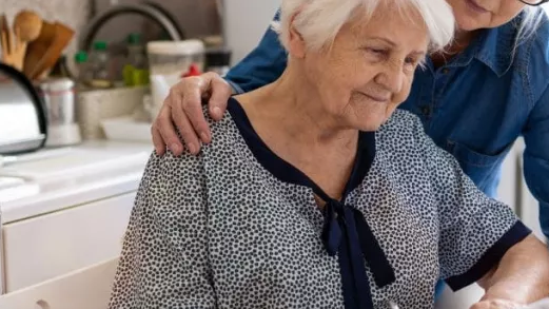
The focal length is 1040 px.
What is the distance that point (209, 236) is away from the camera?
1.28 m

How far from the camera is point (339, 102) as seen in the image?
131 centimetres

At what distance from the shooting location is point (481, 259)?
4.78 feet

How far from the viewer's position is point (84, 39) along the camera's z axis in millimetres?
3025

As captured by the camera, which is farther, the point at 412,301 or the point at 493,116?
the point at 493,116

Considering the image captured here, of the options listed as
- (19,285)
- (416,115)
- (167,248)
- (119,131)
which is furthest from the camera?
(119,131)

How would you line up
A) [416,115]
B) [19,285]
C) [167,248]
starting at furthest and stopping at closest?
[19,285] → [416,115] → [167,248]

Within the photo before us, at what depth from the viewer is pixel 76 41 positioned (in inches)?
120

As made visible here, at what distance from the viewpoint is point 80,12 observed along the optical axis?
306cm

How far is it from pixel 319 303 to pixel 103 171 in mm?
1185

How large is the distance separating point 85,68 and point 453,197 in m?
1.71

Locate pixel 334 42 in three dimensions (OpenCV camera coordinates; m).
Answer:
(0.07, -0.14, 1.29)

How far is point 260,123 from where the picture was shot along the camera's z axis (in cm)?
137

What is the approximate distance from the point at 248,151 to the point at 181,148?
0.08m

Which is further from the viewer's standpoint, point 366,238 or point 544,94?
point 544,94

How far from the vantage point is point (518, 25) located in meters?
1.61

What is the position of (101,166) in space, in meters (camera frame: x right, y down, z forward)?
(-0.40, 0.03, 2.40)

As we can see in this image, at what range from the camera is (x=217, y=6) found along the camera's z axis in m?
2.88

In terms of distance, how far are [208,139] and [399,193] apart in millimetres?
276

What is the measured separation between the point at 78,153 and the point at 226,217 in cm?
137

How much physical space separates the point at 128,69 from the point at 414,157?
162 cm

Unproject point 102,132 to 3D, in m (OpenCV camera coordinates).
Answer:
(-0.46, -0.06, 2.83)

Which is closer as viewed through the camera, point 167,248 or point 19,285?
point 167,248
